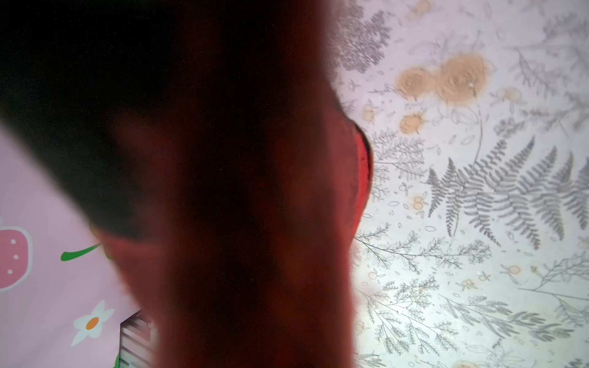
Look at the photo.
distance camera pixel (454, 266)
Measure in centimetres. Roughly 22.6 cm.
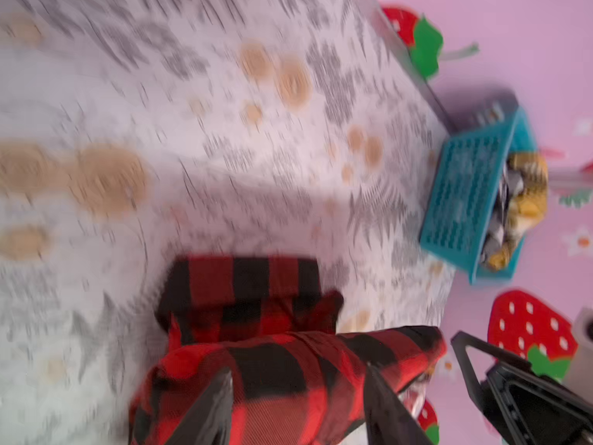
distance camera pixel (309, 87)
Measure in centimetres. Roughly 25.8 cm.
